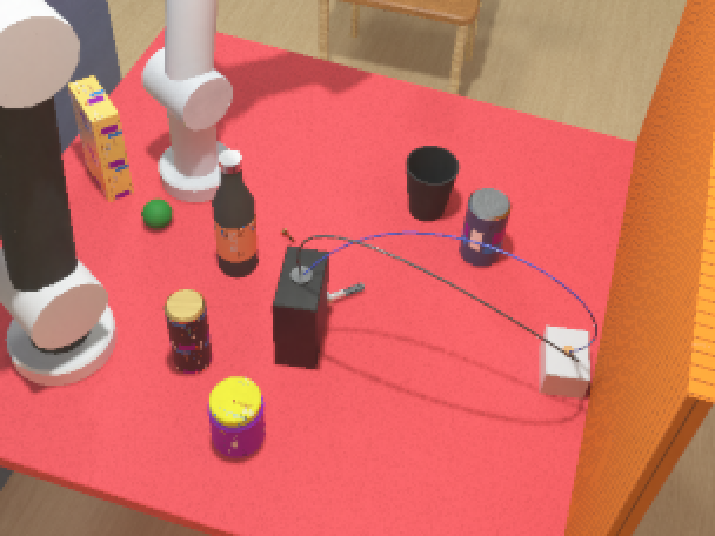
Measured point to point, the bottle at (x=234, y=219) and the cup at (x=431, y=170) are 0.36 m apart.
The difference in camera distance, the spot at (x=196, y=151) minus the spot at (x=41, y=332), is 0.25 m.
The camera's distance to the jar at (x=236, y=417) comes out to 1.21 m.
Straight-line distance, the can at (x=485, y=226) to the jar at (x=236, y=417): 0.46 m.
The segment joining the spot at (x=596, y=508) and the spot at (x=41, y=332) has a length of 0.70 m.
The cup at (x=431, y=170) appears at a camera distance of 1.53 m.
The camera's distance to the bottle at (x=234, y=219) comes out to 1.34 m.
